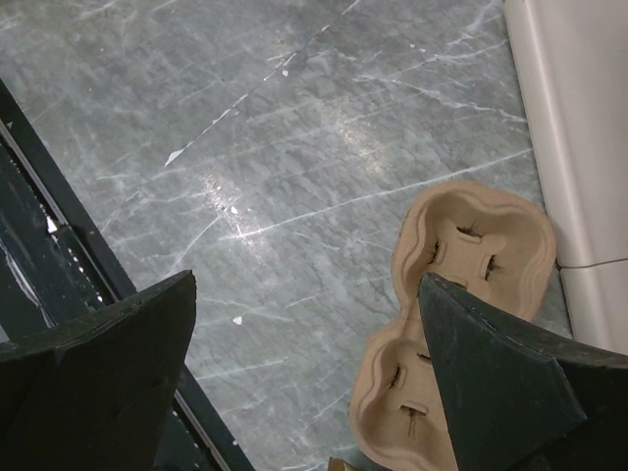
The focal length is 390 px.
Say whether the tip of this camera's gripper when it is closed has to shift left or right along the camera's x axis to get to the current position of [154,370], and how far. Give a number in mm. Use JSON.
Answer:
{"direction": "left", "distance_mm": 43}

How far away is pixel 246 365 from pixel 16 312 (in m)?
0.268

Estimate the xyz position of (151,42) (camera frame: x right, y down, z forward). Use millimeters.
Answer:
(-178, -200, 401)

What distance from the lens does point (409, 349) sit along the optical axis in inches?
12.30

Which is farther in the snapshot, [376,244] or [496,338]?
[376,244]

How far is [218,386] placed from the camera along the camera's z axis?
1.238ft

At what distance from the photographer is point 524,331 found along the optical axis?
8.8 cm

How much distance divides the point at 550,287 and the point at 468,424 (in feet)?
0.897

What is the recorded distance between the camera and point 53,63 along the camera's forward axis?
0.423 metres

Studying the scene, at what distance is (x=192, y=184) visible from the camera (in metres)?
0.388

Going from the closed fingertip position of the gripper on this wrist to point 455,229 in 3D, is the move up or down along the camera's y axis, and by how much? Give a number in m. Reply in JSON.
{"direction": "up", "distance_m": 0.022}

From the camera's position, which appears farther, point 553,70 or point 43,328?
point 43,328

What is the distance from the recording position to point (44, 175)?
1.392 ft

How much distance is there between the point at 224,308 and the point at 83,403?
305 mm

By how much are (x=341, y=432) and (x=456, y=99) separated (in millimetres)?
320

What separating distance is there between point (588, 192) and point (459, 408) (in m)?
0.264

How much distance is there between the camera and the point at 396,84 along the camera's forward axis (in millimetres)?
354

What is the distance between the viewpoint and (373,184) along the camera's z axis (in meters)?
0.355

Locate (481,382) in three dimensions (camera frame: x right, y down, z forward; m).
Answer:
(0.039, 0.036, 0.093)

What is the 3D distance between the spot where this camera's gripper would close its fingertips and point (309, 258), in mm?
215

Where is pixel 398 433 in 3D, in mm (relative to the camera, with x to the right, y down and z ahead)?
(59, 153, 293)

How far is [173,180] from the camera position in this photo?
0.392 meters

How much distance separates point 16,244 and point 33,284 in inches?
1.95

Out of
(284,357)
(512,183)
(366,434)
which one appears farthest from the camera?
(284,357)

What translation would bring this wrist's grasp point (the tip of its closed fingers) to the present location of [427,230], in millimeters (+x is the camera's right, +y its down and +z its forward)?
(84, -21, 137)

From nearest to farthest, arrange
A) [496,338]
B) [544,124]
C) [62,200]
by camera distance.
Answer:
[496,338] < [544,124] < [62,200]

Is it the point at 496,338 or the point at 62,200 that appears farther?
the point at 62,200
